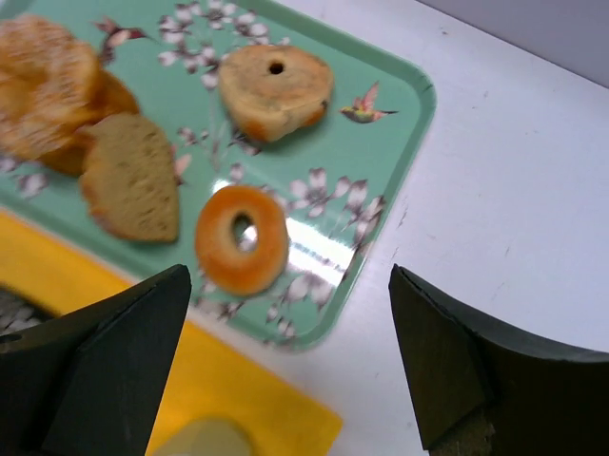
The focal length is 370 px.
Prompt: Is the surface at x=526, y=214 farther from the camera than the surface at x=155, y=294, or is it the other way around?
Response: The surface at x=526, y=214

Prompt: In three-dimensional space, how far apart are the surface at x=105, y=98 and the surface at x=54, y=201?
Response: Approx. 12.1 cm

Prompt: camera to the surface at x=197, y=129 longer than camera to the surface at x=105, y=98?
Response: Yes

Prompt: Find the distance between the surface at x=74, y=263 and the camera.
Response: Approx. 34.6 cm

